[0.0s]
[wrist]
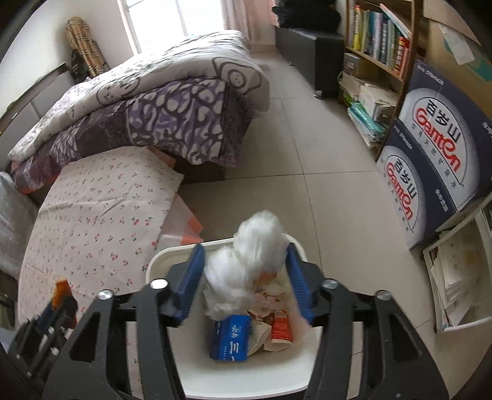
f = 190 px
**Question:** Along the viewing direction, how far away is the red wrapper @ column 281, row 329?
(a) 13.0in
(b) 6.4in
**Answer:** (a) 13.0in

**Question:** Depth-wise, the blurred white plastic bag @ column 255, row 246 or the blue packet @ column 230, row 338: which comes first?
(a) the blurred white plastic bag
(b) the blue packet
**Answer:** (a) the blurred white plastic bag

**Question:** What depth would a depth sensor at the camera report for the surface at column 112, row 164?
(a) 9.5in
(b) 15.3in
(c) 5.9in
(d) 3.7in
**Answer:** (b) 15.3in

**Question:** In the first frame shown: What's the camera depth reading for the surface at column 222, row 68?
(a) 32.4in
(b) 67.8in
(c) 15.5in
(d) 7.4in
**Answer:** (c) 15.5in

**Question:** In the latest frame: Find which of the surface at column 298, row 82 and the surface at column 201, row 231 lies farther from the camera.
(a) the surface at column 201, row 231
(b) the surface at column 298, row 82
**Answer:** (b) the surface at column 298, row 82

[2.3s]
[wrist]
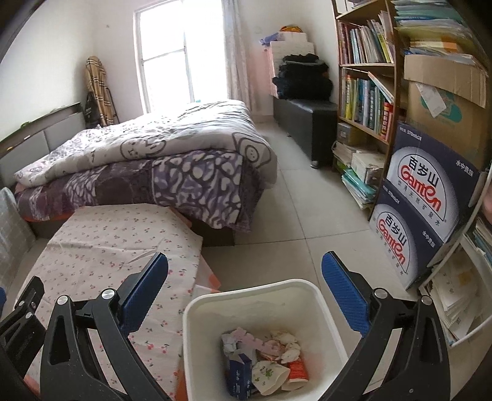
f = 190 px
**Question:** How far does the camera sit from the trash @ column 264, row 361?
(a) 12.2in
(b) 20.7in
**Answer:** (a) 12.2in

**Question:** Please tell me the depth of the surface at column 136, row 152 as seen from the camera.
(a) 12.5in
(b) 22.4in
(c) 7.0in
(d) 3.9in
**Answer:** (b) 22.4in

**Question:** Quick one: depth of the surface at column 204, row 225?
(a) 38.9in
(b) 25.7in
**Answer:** (b) 25.7in

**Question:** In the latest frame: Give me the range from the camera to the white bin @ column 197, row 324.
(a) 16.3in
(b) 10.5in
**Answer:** (b) 10.5in

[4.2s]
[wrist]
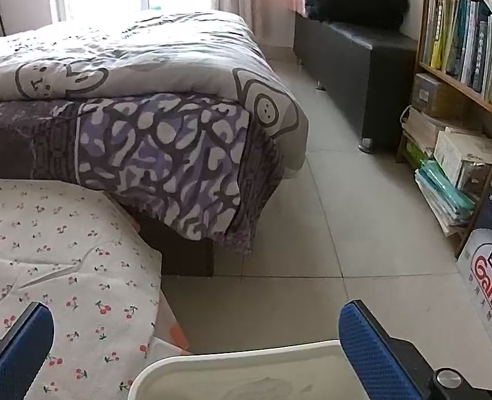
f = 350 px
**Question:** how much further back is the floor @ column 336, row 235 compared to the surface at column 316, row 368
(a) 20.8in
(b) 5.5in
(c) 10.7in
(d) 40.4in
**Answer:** (a) 20.8in

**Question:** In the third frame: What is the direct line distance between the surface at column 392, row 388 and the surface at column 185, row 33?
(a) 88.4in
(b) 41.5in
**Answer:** (b) 41.5in

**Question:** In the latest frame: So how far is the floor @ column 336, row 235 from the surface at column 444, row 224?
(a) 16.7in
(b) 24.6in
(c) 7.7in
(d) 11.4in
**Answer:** (d) 11.4in

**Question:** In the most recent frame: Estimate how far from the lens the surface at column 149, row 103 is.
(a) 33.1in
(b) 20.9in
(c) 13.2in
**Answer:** (b) 20.9in

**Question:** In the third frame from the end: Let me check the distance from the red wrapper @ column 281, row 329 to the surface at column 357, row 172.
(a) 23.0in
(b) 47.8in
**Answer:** (a) 23.0in

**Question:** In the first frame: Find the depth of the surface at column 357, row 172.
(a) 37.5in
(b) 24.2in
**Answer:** (b) 24.2in

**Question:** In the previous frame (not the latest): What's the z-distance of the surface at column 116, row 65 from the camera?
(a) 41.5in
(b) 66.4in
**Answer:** (b) 66.4in

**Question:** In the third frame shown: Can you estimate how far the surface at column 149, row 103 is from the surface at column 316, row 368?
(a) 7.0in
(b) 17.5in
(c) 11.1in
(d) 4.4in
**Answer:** (b) 17.5in

